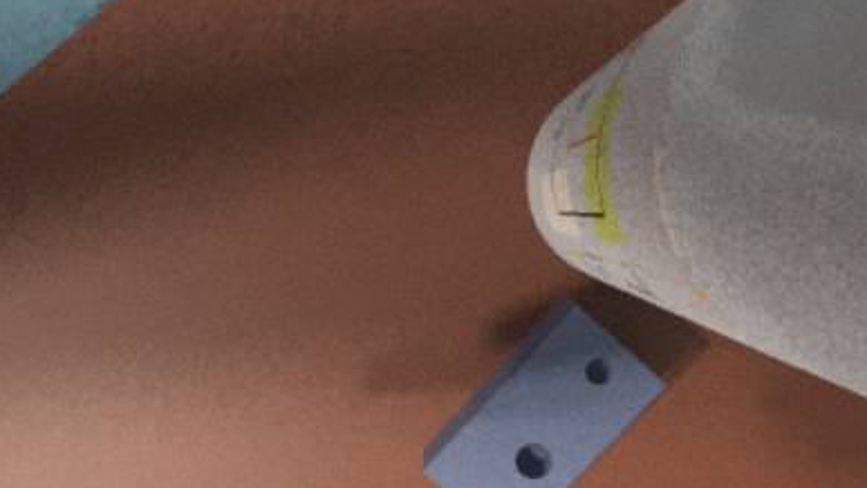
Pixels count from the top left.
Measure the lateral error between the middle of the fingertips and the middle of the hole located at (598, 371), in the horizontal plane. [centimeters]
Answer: roughly 6.0 cm
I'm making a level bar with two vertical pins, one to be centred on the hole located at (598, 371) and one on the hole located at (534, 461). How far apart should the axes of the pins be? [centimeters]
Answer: roughly 2.9 cm
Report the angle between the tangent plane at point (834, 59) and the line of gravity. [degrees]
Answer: roughly 23°
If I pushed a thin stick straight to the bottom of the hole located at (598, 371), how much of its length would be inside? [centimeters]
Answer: roughly 0.6 cm
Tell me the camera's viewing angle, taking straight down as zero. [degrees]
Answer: roughly 3°
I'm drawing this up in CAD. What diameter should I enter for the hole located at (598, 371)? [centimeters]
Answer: roughly 0.7 cm
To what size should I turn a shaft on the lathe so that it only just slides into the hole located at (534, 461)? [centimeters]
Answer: roughly 1.0 cm
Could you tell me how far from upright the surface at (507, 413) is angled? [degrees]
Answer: roughly 90°
